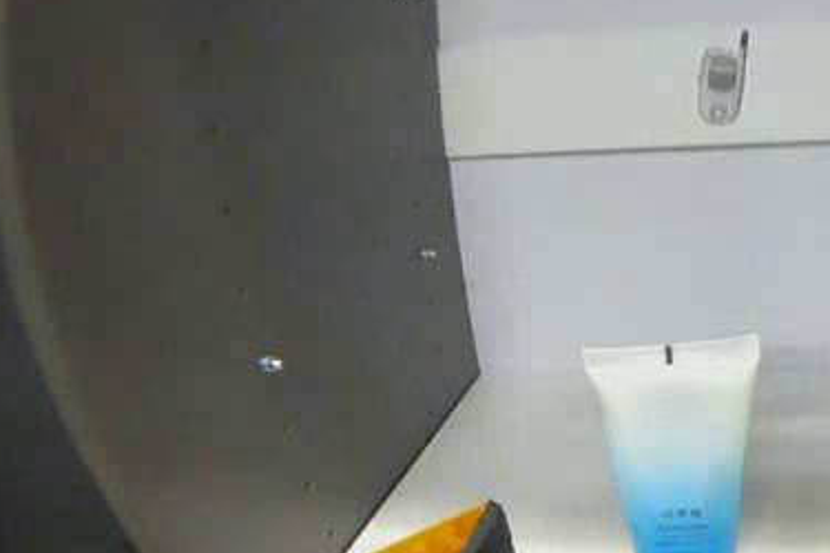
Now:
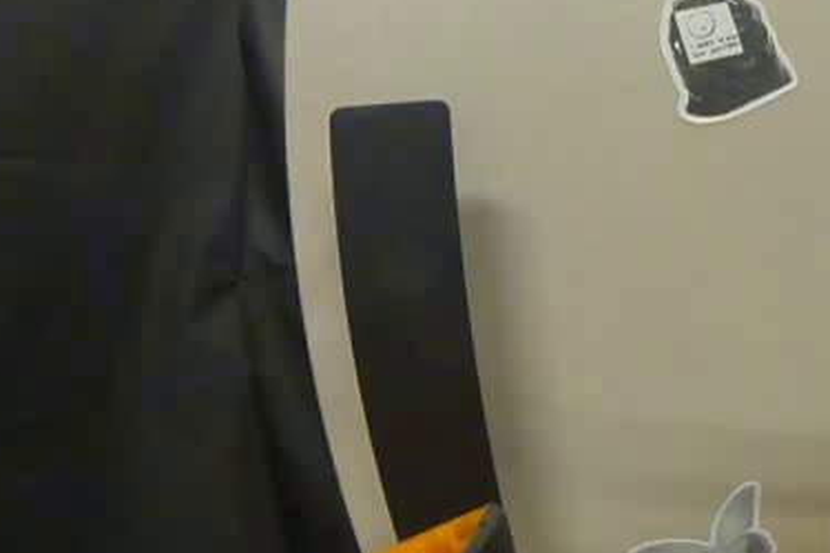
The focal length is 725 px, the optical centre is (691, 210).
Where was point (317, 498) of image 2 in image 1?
hidden
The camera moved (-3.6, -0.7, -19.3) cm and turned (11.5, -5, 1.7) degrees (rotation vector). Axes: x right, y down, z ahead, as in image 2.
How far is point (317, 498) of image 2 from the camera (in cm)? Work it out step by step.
In image 1: hidden, so can't triangulate
Depth ~ 84.2 cm
